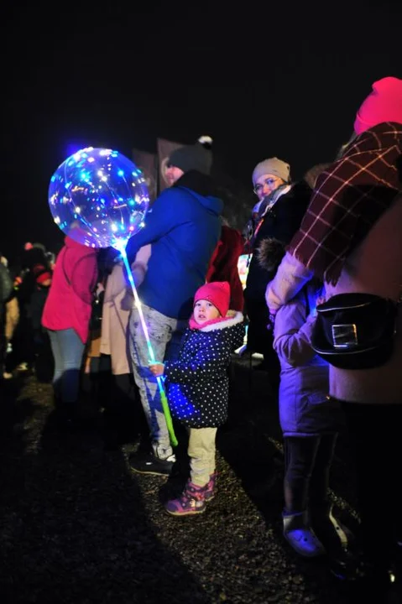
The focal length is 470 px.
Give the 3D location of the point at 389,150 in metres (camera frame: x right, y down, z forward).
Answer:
(0.71, -0.57, 1.75)

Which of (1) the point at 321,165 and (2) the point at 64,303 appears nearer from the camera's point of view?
(1) the point at 321,165

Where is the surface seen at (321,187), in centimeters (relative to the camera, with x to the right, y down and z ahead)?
(48, -46, 185)

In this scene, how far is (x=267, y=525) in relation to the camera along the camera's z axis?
10.0 ft

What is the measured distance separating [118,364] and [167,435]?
45.4 inches

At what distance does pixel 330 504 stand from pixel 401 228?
1968 millimetres

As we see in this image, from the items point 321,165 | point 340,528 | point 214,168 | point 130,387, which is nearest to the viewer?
point 340,528

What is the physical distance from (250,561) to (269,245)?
185 cm

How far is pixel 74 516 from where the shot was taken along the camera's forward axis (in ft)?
10.5

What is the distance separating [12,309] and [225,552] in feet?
19.4

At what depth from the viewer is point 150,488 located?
3.57 meters

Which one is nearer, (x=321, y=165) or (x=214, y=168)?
(x=321, y=165)

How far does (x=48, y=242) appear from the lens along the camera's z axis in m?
28.6

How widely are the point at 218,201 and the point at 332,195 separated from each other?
2143 millimetres

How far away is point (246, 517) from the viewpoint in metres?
3.16

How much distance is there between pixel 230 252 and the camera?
468 centimetres

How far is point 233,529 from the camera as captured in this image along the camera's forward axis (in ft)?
9.87

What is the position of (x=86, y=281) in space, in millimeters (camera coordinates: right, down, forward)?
(-1169, -209, 4734)

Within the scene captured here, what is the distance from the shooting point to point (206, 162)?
376 cm

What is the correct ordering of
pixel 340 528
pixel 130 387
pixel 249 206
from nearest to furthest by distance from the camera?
pixel 340 528 < pixel 130 387 < pixel 249 206

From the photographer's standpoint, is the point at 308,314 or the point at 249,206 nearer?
the point at 308,314

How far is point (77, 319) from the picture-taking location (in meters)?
4.71

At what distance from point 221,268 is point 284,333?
7.05 feet
